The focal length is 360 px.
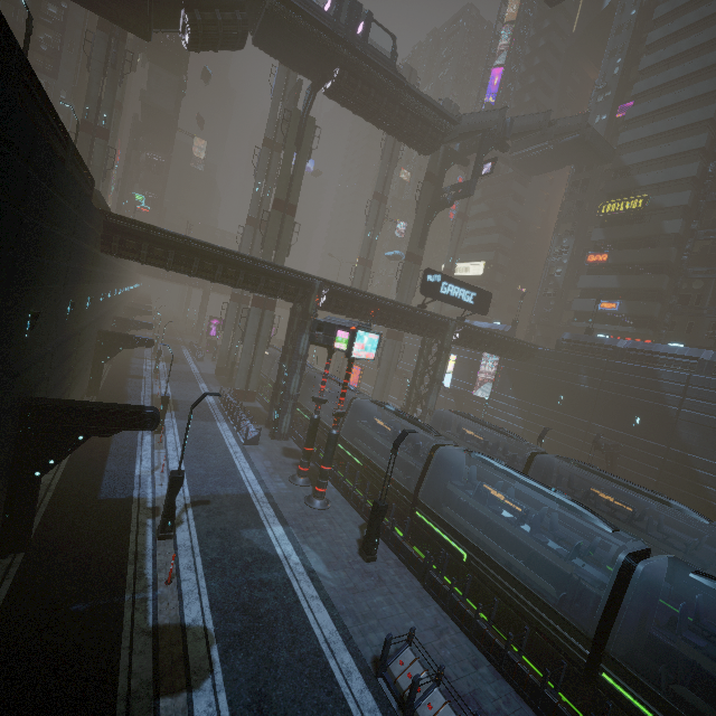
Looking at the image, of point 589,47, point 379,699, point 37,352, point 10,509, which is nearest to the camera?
point 379,699

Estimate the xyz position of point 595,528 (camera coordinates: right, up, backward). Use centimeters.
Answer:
(1249, -897, -1881)

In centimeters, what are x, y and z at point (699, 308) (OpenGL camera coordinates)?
(3482, 507, -3647)

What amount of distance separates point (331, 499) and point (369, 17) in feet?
115

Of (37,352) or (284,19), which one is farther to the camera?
(284,19)

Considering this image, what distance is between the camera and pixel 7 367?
946 cm

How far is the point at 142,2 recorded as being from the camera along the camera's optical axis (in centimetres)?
2267

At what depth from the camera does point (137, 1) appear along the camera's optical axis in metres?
22.7

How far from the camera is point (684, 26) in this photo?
4069 centimetres

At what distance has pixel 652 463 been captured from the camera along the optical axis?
29.1m

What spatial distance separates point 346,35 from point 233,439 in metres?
31.0

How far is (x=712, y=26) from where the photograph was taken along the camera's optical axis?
38.8 meters

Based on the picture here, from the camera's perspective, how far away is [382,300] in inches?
1172

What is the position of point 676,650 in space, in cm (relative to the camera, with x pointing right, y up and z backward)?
(956, -878, -1075)

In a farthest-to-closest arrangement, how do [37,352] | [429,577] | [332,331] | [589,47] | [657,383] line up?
[589,47]
[657,383]
[332,331]
[429,577]
[37,352]

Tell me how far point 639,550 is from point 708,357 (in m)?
26.0

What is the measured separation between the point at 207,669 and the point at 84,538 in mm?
6815

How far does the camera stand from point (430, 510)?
16.4 metres

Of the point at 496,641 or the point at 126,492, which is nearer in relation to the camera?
the point at 496,641

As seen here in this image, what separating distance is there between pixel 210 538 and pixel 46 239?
37.6 feet

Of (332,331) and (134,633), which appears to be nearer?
(134,633)

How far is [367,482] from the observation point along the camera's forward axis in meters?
19.7

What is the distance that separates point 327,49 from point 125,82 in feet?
124
